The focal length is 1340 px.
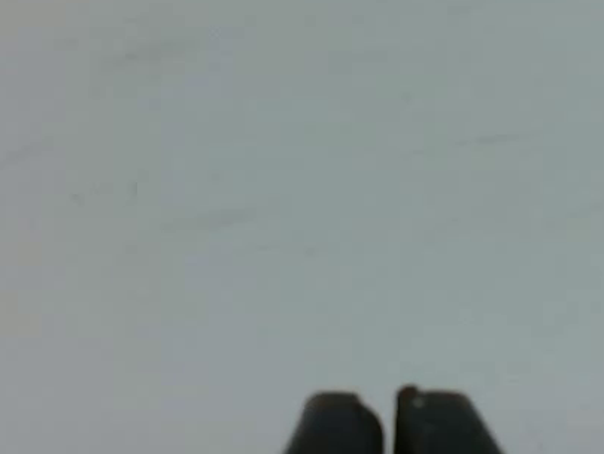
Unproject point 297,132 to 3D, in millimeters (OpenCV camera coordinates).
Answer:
(-1, -24, 342)

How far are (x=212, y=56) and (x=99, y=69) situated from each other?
3.1 cm

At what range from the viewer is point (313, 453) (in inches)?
4.03

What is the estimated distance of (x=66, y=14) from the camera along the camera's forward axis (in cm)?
38.8

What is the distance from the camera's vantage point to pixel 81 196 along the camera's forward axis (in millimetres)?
332

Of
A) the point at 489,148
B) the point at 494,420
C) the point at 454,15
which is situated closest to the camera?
the point at 494,420

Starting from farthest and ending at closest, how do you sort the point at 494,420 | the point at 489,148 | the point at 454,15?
1. the point at 454,15
2. the point at 489,148
3. the point at 494,420

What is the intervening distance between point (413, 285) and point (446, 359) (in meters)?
0.02

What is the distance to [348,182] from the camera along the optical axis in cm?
32.6

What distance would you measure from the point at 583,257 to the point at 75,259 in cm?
11.7

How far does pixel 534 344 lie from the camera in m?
0.28

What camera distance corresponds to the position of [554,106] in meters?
0.34

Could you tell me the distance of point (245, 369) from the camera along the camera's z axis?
28.9cm

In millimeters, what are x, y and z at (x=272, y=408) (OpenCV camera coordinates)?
(-6, 37, 280)

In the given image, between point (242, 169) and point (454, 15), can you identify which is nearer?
point (242, 169)

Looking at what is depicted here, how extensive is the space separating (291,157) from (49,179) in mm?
60

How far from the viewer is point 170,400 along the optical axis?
284 millimetres

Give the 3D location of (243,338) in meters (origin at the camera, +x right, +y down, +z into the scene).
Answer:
(-0.013, 0.024, 0.295)

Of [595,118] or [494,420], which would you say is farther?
[595,118]

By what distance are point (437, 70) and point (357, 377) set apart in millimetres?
104

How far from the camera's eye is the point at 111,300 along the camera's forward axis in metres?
0.31

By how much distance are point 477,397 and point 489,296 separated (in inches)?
1.11

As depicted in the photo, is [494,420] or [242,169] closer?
[494,420]
